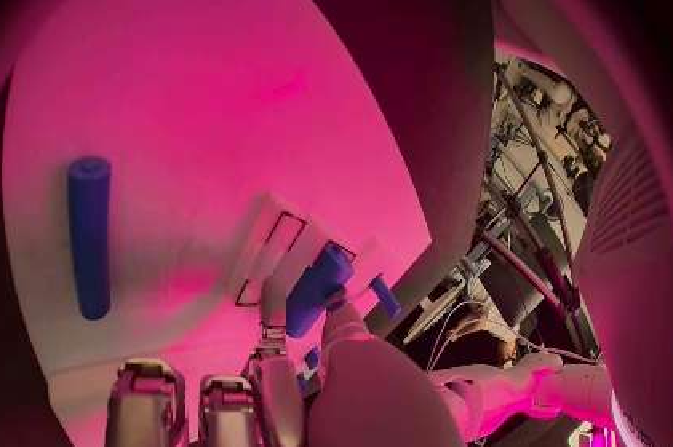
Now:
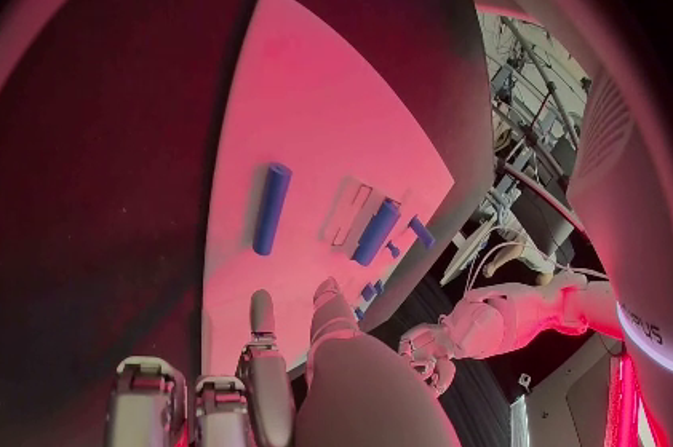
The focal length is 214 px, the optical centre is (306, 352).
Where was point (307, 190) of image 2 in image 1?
[181, 212]
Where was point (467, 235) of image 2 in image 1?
[434, 299]
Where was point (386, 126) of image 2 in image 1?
[340, 125]
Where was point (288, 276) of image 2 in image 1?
[176, 340]
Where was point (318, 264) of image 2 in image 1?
[227, 325]
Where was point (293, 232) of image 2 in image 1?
[166, 279]
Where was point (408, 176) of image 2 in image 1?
[373, 219]
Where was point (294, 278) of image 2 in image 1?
[188, 342]
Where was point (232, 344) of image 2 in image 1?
hidden
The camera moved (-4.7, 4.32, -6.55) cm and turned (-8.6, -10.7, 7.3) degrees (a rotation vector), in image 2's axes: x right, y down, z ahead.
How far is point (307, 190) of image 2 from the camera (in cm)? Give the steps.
Match in image 1: (181, 212)
Lens distortion: too large to triangulate
Depth: about 14.2 cm
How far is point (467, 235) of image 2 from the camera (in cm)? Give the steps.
Match in image 1: (434, 299)
Lens distortion: too large to triangulate
Depth: about 126.6 cm
